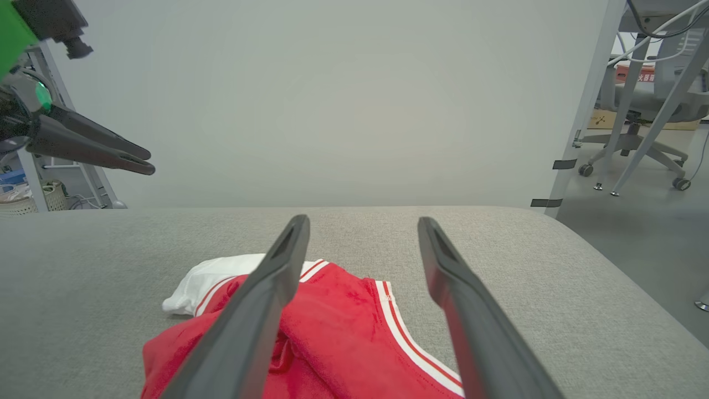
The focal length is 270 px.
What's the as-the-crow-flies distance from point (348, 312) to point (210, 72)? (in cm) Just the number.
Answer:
57.7
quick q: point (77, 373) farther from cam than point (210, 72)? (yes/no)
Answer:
no
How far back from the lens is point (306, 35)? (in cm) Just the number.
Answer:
50.8
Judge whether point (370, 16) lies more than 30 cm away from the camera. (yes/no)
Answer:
yes
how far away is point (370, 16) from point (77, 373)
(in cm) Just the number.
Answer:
59.7
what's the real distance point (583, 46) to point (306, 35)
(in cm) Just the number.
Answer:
49.0
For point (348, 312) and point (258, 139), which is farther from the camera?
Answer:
point (258, 139)
